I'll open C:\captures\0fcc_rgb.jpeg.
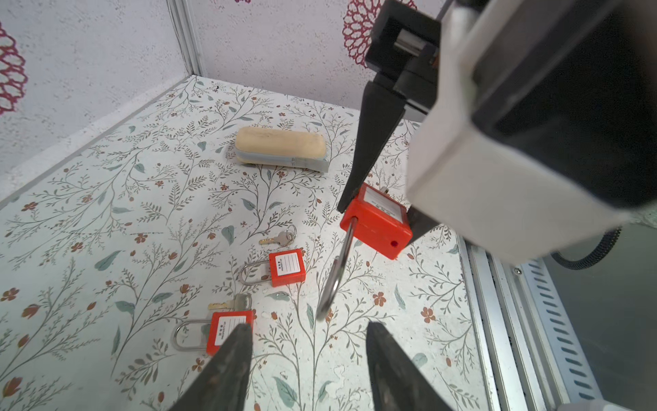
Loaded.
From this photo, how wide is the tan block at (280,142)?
I'd estimate 6.7 cm.
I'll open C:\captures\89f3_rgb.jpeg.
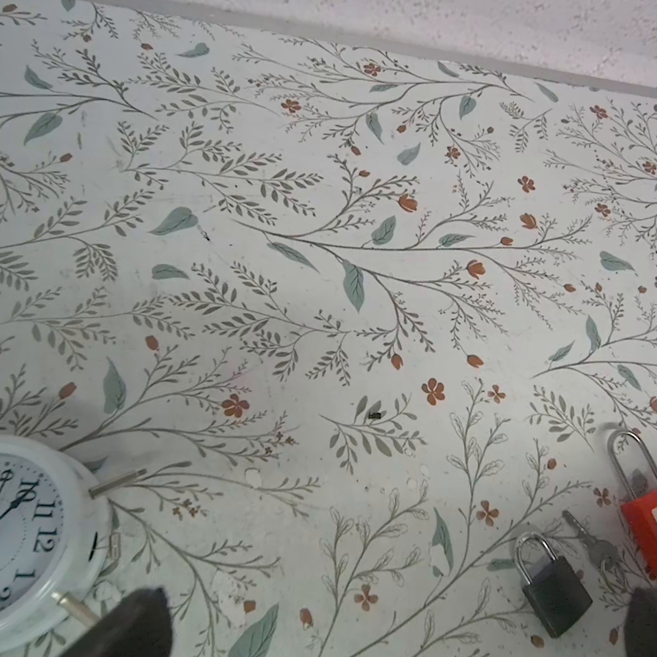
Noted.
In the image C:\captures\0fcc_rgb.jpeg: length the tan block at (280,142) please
I make the tan block at (280,142) about 17.2 cm.
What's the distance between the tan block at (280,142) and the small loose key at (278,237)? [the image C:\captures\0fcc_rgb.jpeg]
It comes to 17.7 cm.
